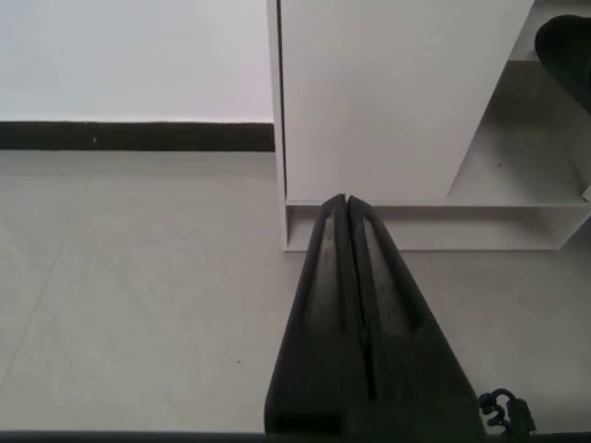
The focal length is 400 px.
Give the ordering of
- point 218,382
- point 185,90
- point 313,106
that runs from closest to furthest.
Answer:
1. point 313,106
2. point 218,382
3. point 185,90

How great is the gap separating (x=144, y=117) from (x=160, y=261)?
1.041 feet

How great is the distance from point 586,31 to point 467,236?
441mm

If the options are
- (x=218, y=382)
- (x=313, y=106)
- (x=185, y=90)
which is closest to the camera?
(x=313, y=106)

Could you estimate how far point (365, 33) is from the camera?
0.437 metres

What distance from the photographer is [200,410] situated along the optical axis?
0.623 meters

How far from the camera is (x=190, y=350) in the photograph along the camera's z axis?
2.220 ft

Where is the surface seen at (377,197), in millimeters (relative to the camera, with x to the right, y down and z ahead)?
(132, -39, 647)

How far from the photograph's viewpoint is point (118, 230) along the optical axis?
80.7cm

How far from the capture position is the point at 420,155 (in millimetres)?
581

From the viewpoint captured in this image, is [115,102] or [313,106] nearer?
[313,106]

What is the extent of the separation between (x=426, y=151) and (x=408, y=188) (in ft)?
0.259

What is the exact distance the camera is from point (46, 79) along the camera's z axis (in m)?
0.798

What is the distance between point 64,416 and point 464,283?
0.713 metres

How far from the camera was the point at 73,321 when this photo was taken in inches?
27.75

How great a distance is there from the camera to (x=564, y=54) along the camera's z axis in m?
0.425

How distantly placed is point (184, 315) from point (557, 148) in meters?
0.754

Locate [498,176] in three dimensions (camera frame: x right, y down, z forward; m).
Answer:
(0.361, -0.080, 0.701)

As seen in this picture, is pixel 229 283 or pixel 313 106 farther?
pixel 229 283

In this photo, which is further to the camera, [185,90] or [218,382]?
[185,90]

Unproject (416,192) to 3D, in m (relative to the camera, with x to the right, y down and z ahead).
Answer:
(0.196, -0.047, 0.645)

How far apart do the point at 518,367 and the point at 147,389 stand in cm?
61.9

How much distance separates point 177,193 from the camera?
857 mm
